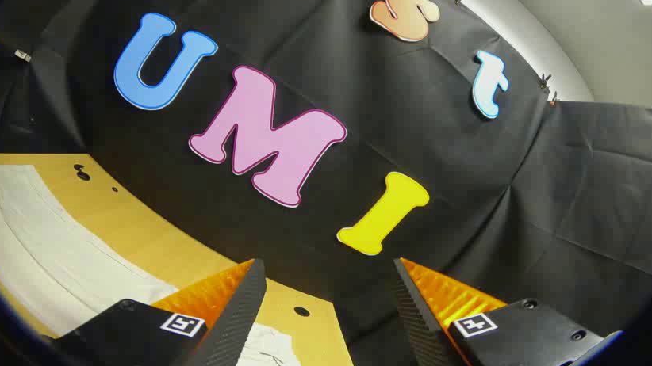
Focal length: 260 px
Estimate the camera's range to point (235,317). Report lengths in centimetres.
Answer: 9.1 centimetres.
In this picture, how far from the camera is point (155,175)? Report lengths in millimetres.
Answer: 721 millimetres.
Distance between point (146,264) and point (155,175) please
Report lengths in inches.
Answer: 13.9 inches.
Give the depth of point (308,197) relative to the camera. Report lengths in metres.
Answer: 0.806 metres.
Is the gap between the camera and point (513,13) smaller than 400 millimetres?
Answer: No.
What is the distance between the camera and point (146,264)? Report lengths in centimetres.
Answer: 52.7 centimetres.
